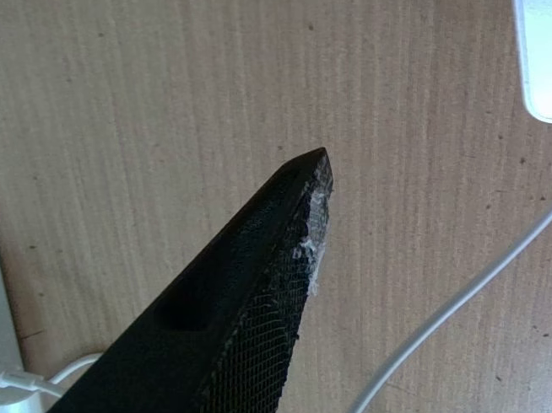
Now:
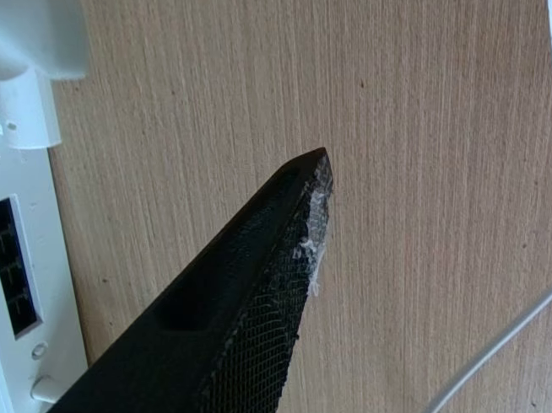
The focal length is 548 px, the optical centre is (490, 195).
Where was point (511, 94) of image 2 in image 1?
[474, 38]
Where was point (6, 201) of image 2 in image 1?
out of view
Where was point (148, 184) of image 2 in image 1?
[77, 139]
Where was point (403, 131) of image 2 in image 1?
[357, 80]
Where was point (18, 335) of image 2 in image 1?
out of view
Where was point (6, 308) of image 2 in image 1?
out of view
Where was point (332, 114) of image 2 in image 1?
[279, 60]
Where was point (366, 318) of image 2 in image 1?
[320, 286]
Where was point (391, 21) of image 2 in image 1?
out of view
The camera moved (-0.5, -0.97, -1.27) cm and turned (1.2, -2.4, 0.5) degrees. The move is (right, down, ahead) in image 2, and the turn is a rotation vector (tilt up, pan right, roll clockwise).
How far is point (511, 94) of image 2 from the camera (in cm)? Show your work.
In image 1: (474, 38)
Lens distortion: small
With the camera's turn undone = (474, 38) rotated by (-1.2, 2.4, -0.5) degrees = (496, 50)
Shift in y = 50 - 94 = -44 px
Pixels from centre = 50 - 195 = -145 px
Depth = (focal length · move down - pixels from centre · move ahead) / shift = (548 · (-0.97) - (-145) · (-1.27)) / (-44) = (-531.56 - 184.15) / (-44) = -715.71 / (-44) = 16.3 cm
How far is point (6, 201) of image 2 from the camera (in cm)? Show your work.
In image 1: out of view, so can't triangulate
Depth ≈ 19.4 cm
